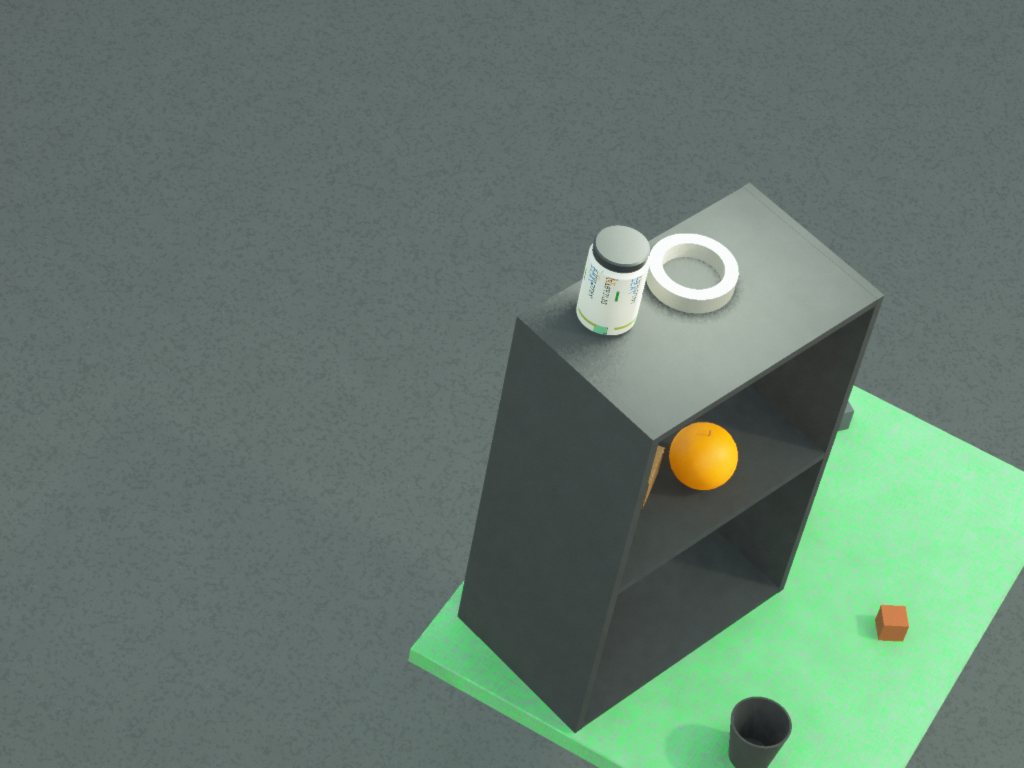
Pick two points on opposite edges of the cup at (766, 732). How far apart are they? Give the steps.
Actual size: about 7.9 cm
Endpoints: (730, 730), (789, 734)
Size in pixels = sqrt((789 - 730)^2 + (734 - 730)^2) = 59 px
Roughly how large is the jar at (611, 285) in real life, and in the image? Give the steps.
Actual size: about 12.9 cm
Endpoints: (600, 333), (626, 227)
Size in pixels = sqrt((626 - 600)^2 + (333 - 227)^2) = 109 px
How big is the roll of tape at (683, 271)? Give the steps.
Actual size: about 10.3 cm
Endpoints: (650, 263), (735, 284)
Size in pixels = sqrt((735 - 650)^2 + (284 - 263)^2) = 88 px
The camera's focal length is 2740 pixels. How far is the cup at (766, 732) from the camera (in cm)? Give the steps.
Depth = focal length * actual size / size in pixels = 2740 * 7.9 / 59 = 366.9 cm
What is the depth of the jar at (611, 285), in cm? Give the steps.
Depth = focal length * actual size / size in pixels = 2740 * 12.9 / 109 = 324.3 cm
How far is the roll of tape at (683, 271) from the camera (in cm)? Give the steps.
Depth = focal length * actual size / size in pixels = 2740 * 10.3 / 88 = 320.7 cm
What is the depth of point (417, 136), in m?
5.493
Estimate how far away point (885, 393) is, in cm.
519.9
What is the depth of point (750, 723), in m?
3.492
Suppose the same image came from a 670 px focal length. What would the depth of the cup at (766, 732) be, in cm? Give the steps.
Depth = focal length * actual size / size in pixels = 670 * 7.9 / 59 = 89.7 cm
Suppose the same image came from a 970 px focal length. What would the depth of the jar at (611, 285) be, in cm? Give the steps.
Depth = focal length * actual size / size in pixels = 970 * 12.9 / 109 = 114.8 cm
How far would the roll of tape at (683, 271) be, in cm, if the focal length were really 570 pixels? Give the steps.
Depth = focal length * actual size / size in pixels = 570 * 10.3 / 88 = 66.7 cm
